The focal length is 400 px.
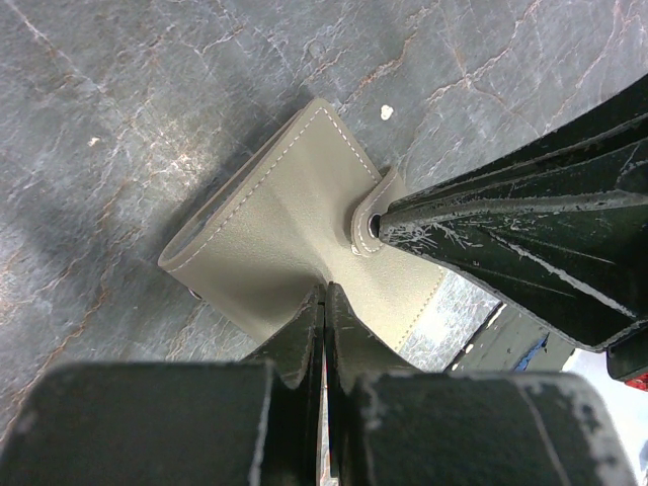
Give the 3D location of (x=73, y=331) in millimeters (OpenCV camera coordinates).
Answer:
(-78, 27, 119)

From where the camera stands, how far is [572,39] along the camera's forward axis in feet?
0.81

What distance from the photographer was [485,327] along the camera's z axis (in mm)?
252

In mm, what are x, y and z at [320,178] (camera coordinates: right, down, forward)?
(-3, -23, 138)

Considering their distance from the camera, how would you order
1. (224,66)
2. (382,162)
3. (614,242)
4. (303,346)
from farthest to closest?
(382,162)
(224,66)
(614,242)
(303,346)

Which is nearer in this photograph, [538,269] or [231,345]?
[538,269]

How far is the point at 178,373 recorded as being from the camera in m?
0.03

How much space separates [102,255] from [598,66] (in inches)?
12.68

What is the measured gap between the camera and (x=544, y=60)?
23.2 cm

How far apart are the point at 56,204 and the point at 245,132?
0.06m

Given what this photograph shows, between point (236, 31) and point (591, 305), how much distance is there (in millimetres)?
146

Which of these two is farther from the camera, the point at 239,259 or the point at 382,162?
the point at 382,162

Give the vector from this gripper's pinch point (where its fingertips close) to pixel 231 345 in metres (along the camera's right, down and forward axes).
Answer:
(-0.036, 0.019, 0.002)

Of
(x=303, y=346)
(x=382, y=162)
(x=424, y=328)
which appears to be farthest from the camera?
(x=424, y=328)

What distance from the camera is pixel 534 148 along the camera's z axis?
11.3cm

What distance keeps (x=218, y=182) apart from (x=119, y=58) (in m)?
0.04

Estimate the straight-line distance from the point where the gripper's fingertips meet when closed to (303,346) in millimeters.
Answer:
61

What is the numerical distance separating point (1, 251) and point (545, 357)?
1.090ft

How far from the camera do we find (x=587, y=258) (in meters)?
0.12

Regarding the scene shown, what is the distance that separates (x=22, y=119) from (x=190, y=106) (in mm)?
44

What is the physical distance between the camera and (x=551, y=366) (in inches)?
12.25

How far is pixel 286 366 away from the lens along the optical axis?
3.04 inches

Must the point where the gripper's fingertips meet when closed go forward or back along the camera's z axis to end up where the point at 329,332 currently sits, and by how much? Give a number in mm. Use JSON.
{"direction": "back", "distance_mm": 49}

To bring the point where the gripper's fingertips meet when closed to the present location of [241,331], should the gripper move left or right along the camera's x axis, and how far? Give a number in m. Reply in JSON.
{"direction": "left", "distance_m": 0.032}

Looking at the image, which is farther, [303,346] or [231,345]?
[231,345]

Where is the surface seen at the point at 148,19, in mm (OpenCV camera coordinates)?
(-53, -65, 114)

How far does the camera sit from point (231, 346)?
151mm
